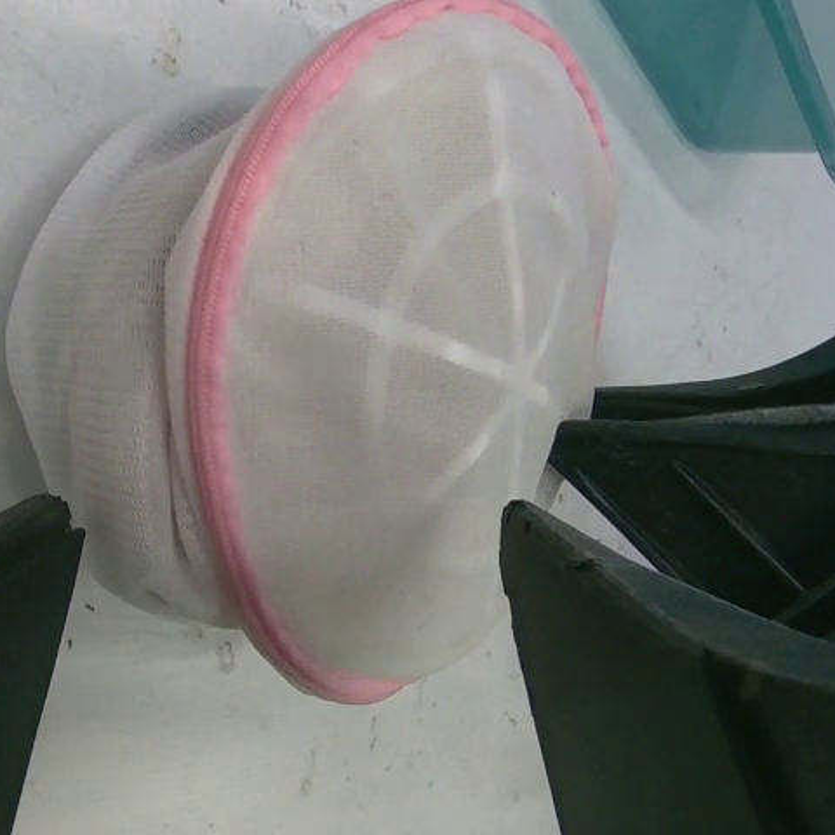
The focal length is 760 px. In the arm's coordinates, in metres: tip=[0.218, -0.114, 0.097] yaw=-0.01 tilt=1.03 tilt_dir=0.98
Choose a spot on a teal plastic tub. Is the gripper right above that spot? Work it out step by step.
Teal plastic tub: pixel (771, 70)
Where the gripper would land: (283, 512)
Offset right in the image ~ 0.302 m
Offset up in the image ~ 0.165 m
Image right, in the arm's axes = (cos(yaw), sin(yaw)) = (cos(-0.01), sin(-0.01)) = (1.000, -0.010)
Image up, in the arm's axes = (-sin(yaw), cos(yaw)) = (0.010, 1.000)
Move = offset right * image right + offset up * image up = 0.302 * (1.000, -0.010) + 0.165 * (0.010, 1.000) = (0.304, 0.162) m
Goal = tip + move = (0.218, -0.114) + (0.304, 0.162) = (0.522, 0.048) m
Length of the move = sqrt(0.304**2 + 0.162**2) = 0.344 m
Lined up (within 0.02 m)? 0.344 >= 0.02, so no
